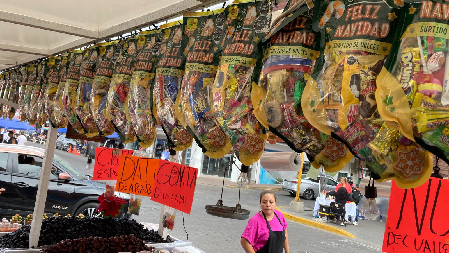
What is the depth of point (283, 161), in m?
2.820
